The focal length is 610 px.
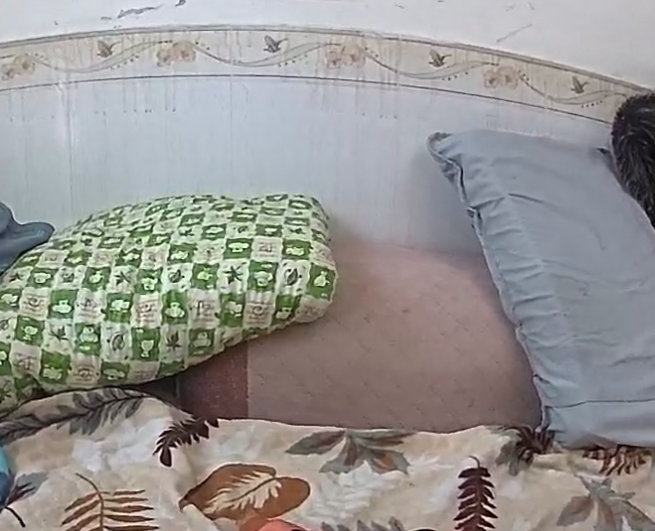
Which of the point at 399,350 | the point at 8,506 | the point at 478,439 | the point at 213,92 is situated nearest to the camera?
the point at 8,506

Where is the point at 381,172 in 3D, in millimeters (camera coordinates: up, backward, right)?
(174, -1126, 102)

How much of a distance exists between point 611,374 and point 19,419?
80.2cm

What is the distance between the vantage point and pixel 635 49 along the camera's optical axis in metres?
1.123

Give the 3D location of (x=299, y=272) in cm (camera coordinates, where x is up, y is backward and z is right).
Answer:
(-0.9, -80.2, -3.6)

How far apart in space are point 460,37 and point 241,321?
0.707 metres

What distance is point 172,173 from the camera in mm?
1085

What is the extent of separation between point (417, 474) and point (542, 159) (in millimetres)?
595

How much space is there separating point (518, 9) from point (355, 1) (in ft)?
1.045

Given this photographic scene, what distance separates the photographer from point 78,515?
0.556 metres

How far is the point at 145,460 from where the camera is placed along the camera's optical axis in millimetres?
669

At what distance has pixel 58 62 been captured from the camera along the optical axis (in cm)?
101.8

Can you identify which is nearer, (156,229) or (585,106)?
(156,229)

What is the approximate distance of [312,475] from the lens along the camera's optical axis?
0.703 metres

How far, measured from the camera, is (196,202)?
3.219ft

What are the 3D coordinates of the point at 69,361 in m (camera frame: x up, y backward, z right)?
(-0.114, -0.704, -0.320)

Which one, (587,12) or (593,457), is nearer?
(593,457)

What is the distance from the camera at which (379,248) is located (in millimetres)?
1072

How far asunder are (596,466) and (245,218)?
2.018ft

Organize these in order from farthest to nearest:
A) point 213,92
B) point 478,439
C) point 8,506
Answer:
1. point 213,92
2. point 478,439
3. point 8,506

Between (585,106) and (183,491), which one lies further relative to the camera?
(585,106)

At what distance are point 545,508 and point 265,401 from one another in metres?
0.410

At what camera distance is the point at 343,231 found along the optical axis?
3.747 ft
